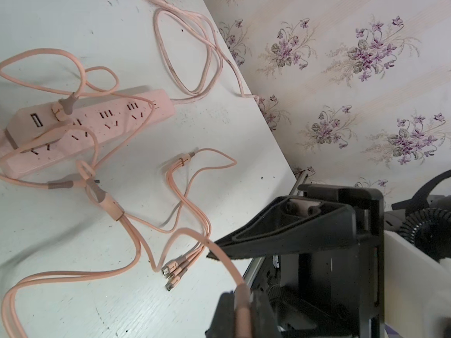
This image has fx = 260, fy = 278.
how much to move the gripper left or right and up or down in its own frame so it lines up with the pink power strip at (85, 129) 0.184 m left, 0.023 m down
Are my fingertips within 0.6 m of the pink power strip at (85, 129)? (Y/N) Y
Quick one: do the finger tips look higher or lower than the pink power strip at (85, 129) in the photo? lower
